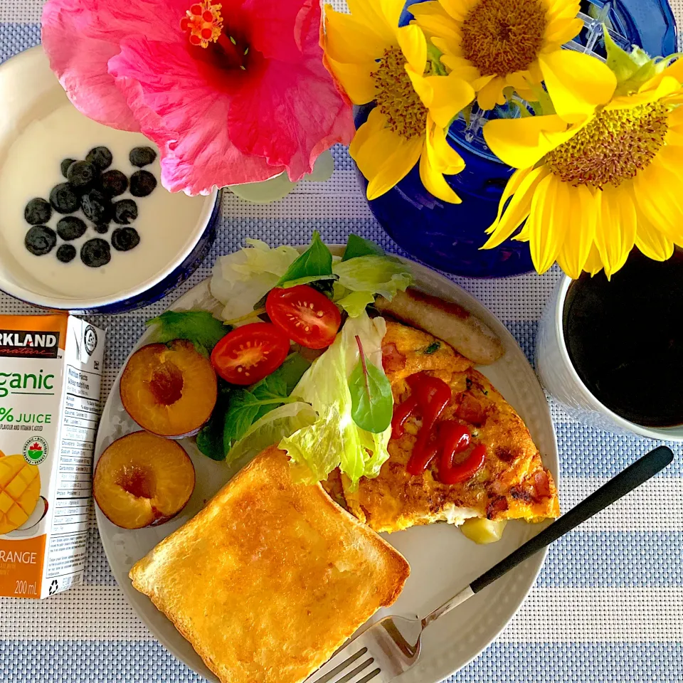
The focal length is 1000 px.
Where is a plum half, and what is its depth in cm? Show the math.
Position in the image: (143, 480)
Edge pixels: (95, 500), (191, 460)
Apparent size = √((191 - 95)² + (500 - 460)²) = 104 px
True size ≈ 5.0 cm
Depth = focal length · true size / apparent size = 1000 · 5.0 / 104 = 48.1 cm
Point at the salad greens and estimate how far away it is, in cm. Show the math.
Position in the image: (338, 409)
Edge pixels: (325, 477), (353, 318)
Apparent size = √((353 - 325)² + (477 - 318)²) = 161 px
True size ≈ 7.8 cm
Depth = focal length · true size / apparent size = 1000 · 7.8 / 161 = 48.4 cm
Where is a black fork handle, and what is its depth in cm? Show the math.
Position in the image: (582, 511)
Edge pixels: (471, 588), (670, 450)
Apparent size = √((670 - 471)² + (588 - 450)²) = 242 px
True size ≈ 11.2 cm
Depth = focal length · true size / apparent size = 1000 · 11.2 / 242 = 46.3 cm
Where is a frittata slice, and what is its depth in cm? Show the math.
Position in the image: (485, 424)
Edge pixels: (387, 324), (491, 518)
Apparent size = √((491 - 387)² + (518 - 324)²) = 220 px
True size ≈ 10.9 cm
Depth = focal length · true size / apparent size = 1000 · 10.9 / 220 = 49.5 cm
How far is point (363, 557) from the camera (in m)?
0.492
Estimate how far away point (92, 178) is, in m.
0.482
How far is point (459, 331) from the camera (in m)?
0.489
